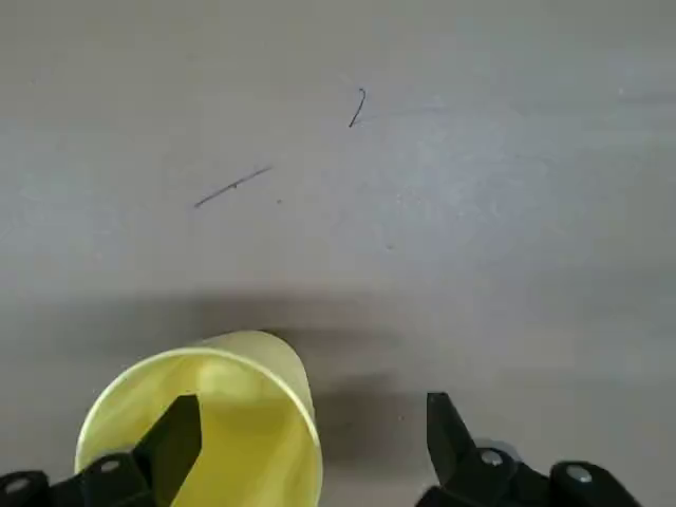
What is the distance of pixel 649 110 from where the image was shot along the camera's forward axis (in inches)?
7.86

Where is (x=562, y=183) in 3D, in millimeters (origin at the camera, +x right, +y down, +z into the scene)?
(110, -36, 201)

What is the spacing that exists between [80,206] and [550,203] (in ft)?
0.775

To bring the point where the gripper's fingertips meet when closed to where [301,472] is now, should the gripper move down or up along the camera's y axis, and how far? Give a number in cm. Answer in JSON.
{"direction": "down", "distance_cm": 2.8}

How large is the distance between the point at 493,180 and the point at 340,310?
10.0 centimetres

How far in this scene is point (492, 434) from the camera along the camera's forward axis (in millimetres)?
202

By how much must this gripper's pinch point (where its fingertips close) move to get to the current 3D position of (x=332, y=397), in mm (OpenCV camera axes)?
(5, 17, 49)

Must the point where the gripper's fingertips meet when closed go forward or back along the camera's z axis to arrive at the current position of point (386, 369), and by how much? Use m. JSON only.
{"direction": "forward", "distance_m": 0.048}

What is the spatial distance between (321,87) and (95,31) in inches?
4.68

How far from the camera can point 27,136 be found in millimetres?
207

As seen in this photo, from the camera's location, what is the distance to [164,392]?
166 millimetres

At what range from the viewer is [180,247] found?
0.206 meters

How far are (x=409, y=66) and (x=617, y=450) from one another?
217 millimetres

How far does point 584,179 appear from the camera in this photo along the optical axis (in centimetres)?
20.1

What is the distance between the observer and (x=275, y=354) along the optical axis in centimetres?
16.5

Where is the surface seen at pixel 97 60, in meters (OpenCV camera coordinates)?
(-0.123, -0.099, 0.206)

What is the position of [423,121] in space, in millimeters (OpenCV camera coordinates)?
(41, -66, 203)

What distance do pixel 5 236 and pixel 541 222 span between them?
10.66 inches

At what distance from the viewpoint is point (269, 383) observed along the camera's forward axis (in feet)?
0.659

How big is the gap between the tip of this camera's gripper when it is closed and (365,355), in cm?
5.3

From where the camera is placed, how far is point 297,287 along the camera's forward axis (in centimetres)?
20.4

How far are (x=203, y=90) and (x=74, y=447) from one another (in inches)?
7.62
